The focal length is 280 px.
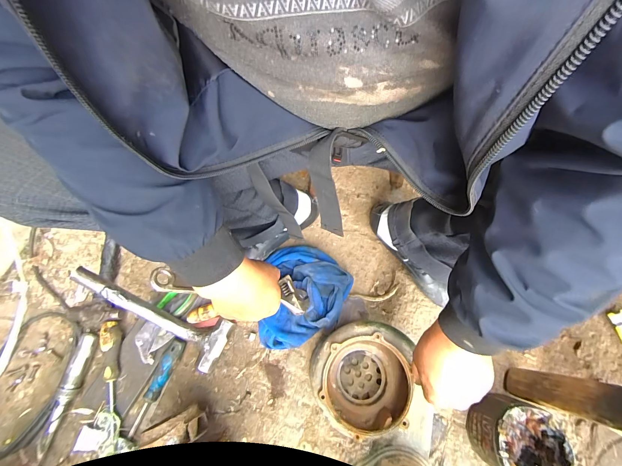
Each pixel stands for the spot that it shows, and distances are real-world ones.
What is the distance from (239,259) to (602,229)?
11.75 inches

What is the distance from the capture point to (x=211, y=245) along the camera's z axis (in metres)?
0.28

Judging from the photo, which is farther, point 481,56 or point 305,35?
point 305,35

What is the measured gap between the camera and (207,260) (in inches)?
11.32

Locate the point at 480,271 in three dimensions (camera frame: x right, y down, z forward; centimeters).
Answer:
(16.0, 3.6, 26.8)

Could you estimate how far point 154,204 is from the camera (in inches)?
9.80

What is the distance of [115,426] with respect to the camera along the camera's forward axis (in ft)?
1.72

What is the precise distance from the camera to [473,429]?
0.52 m

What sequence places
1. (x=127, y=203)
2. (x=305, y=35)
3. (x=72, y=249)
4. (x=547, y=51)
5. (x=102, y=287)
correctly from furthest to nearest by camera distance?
(x=72, y=249) > (x=102, y=287) > (x=127, y=203) > (x=305, y=35) > (x=547, y=51)

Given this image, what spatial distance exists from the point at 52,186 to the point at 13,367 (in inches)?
22.31

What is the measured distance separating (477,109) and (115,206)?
0.904 feet

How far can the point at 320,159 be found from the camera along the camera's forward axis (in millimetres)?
268

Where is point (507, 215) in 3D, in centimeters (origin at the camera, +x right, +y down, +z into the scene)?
(16.2, -1.5, 23.3)

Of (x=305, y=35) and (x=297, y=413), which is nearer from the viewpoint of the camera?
(x=305, y=35)

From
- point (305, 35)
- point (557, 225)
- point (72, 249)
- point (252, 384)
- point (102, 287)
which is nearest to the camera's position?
point (305, 35)

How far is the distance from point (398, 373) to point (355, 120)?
1.502ft

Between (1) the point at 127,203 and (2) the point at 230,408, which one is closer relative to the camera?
(1) the point at 127,203

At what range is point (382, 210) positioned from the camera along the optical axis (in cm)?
57.7

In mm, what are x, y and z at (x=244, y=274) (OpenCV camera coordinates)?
(-77, 47, 325)

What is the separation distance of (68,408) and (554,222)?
0.80 metres

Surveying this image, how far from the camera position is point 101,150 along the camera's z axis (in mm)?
214

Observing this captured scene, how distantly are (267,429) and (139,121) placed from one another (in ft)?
1.88

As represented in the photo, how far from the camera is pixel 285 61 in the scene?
0.18m
